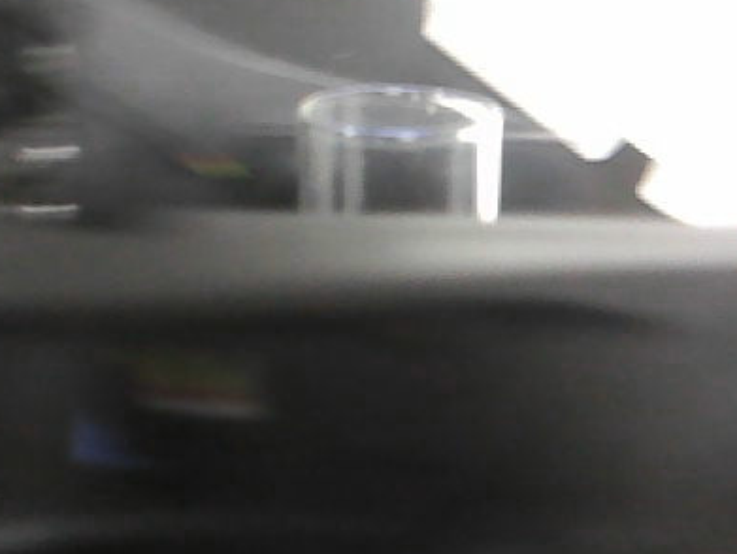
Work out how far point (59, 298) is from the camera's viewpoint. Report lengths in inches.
Approximately 2.8 inches.
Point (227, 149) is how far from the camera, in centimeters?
Approximately 16.9 centimeters.
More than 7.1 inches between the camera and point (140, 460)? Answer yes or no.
No.
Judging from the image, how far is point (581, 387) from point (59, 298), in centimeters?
Approximately 4.2 centimeters.
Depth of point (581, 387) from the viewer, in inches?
Approximately 3.0 inches.
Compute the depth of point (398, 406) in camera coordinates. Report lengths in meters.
Approximately 0.075 meters.
